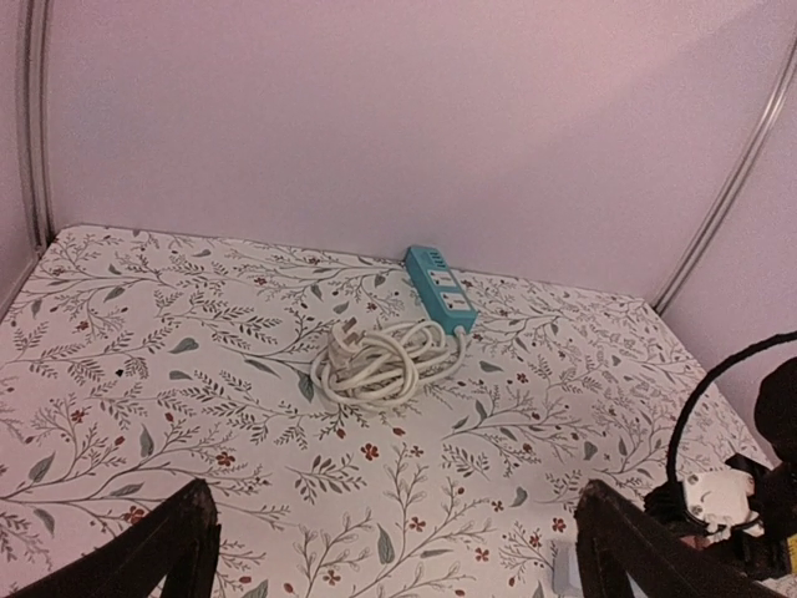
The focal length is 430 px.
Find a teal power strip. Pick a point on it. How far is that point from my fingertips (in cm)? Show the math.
Where the fingertips would meet: pixel (396, 512), depth ≈ 9.3 cm
Teal power strip: pixel (446, 304), depth ≈ 53.7 cm
Forward = object depth − fingertip depth = 53.7 − 9.3 = 44.4 cm
Right of the fingertips ≈ 6.5 cm
Down from the fingertips ≈ -3.7 cm
Distance = √(forward² + right² + down²) = √(44.4² + 6.5² + (-3.7)²) = 45.0 cm
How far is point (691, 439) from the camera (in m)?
0.51
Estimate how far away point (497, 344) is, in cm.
55.3
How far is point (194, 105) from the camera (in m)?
0.43
